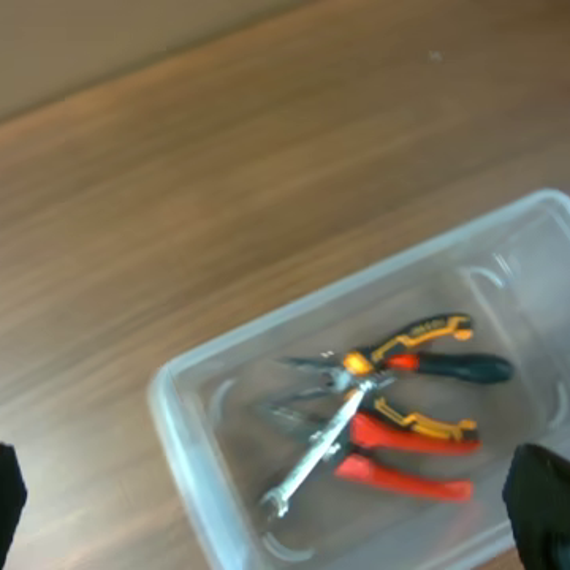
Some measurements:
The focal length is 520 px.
Prompt: gap between jaw tips and the slim silver wrench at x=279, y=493 (cm)? Round it.
Response: 32

